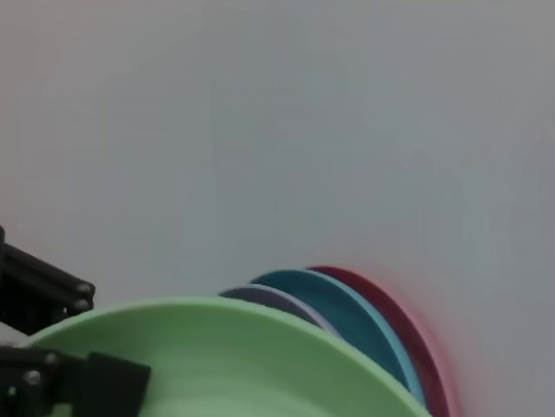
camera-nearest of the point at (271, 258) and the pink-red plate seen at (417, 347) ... pink-red plate seen at (417, 347)
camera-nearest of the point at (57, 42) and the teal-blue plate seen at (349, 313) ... teal-blue plate seen at (349, 313)
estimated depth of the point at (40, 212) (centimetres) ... 76.3
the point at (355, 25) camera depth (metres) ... 0.506
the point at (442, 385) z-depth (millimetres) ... 490
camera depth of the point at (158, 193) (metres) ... 0.661
